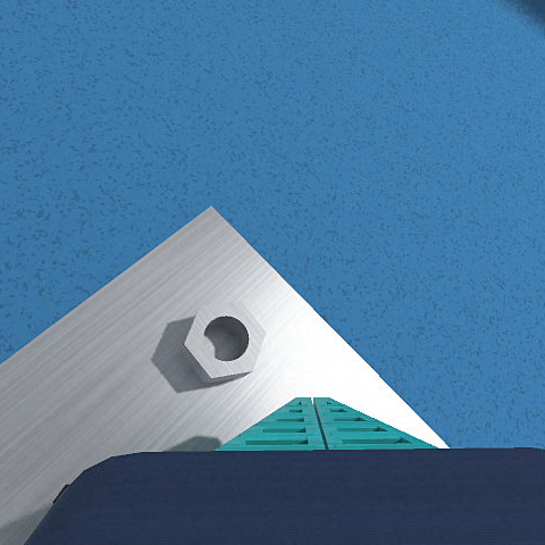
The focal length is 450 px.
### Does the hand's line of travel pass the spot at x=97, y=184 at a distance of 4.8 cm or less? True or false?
false

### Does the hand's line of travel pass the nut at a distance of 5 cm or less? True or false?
true

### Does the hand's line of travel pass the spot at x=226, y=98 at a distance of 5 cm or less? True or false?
false

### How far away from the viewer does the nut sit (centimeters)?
That's 16.7 cm.

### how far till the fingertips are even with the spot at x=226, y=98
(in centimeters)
That'd be 9.6 cm.

